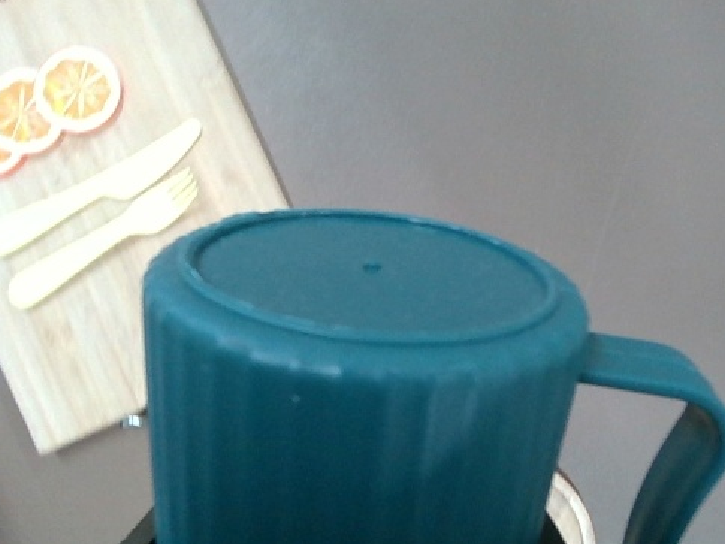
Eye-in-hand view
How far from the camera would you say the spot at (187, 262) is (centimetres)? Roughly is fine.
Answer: 9 centimetres.
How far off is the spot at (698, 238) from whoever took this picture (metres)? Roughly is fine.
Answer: 0.38 metres.
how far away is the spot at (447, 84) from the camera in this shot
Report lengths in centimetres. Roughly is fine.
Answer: 40 centimetres.
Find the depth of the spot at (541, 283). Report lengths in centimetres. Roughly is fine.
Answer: 10 centimetres.
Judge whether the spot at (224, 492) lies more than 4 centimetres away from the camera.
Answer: Yes.
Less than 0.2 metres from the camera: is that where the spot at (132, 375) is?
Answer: No.
